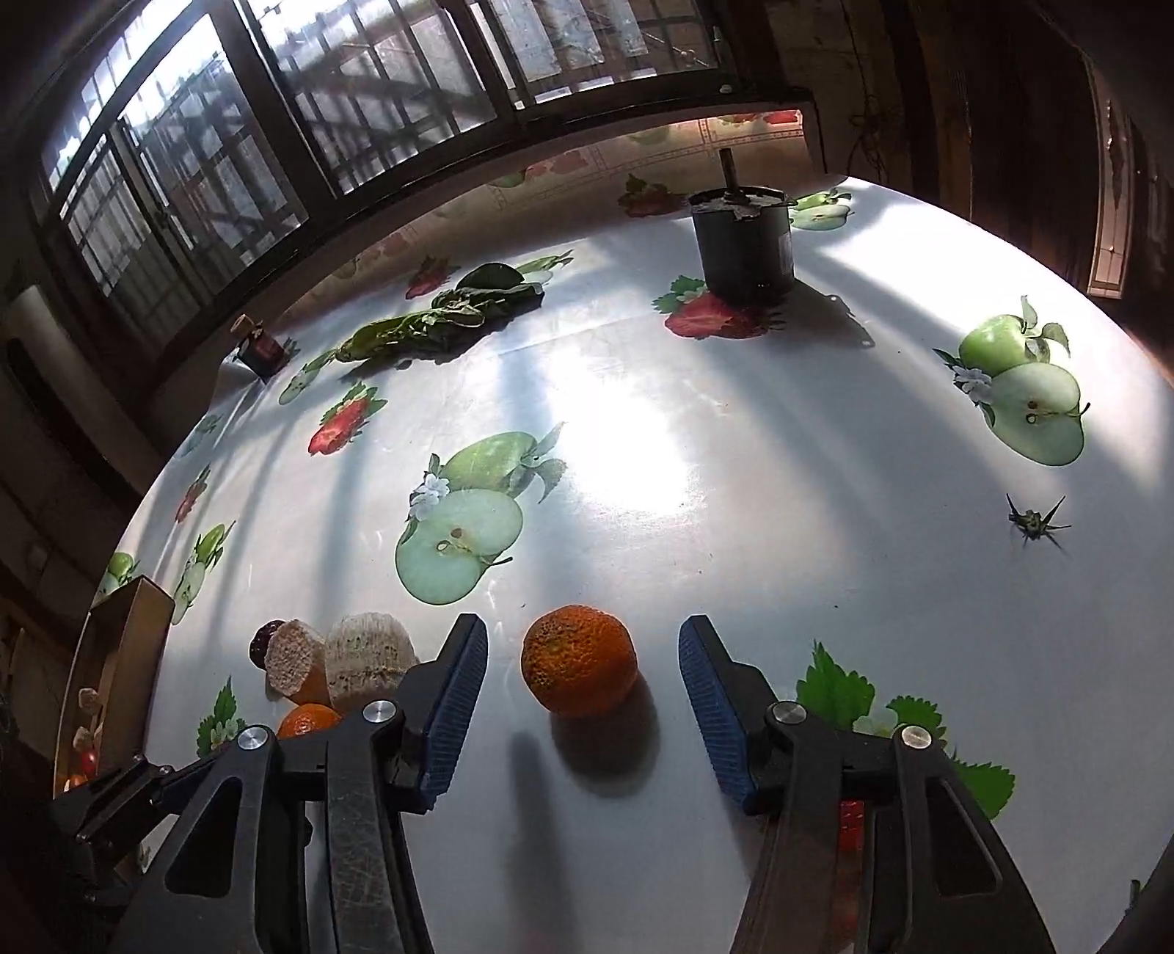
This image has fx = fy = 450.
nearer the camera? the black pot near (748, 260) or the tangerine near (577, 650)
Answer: The tangerine.
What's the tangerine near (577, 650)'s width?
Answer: 1.2 inches.
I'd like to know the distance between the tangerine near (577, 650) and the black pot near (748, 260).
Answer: 8.6 inches.
